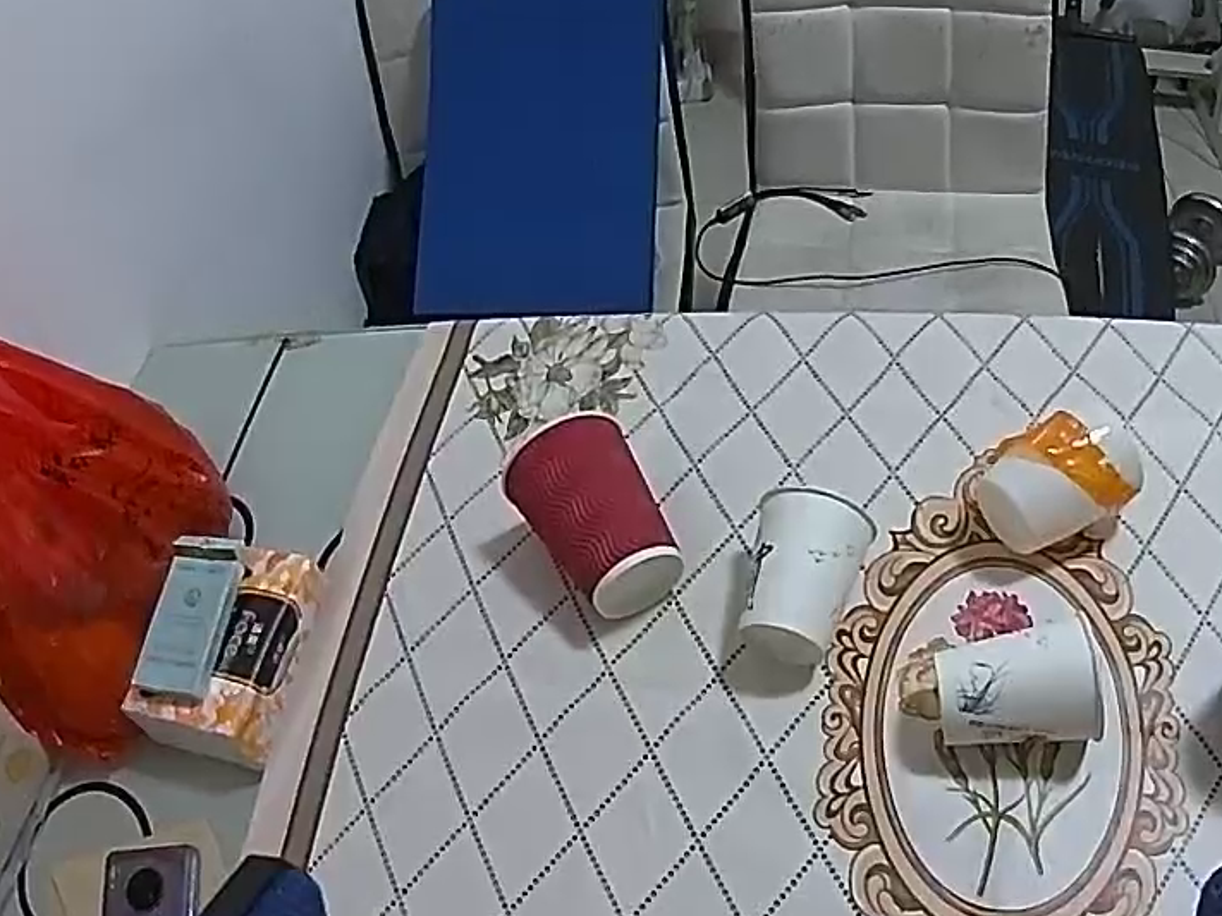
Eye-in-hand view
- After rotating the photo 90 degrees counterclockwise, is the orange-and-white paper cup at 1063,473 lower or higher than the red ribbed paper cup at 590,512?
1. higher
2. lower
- 1.
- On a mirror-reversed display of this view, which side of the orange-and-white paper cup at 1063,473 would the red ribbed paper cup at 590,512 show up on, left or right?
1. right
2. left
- 1.
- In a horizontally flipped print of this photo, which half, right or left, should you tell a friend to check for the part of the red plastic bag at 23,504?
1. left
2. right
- 2.
